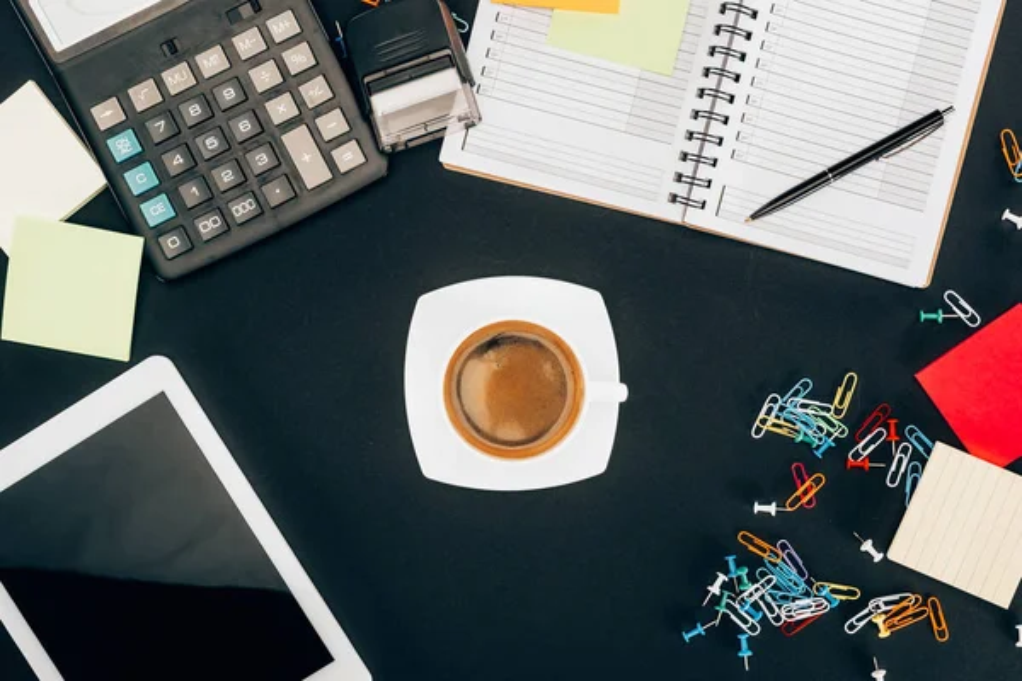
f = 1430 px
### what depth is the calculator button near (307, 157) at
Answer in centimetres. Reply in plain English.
The z-distance from the camera to the calculator button near (307, 157) is 79.2 cm.

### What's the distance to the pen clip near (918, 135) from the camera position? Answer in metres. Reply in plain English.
The distance between the lens and the pen clip near (918, 135) is 0.818 m.

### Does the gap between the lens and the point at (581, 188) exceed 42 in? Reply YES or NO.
NO

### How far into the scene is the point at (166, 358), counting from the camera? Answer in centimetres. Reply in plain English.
The estimated depth of the point at (166, 358) from the camera is 80.8 cm.

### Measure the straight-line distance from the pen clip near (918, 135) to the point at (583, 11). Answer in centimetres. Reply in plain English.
The point at (583, 11) lies at a distance from the pen clip near (918, 135) of about 20.5 cm.

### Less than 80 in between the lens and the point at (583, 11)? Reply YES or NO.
YES

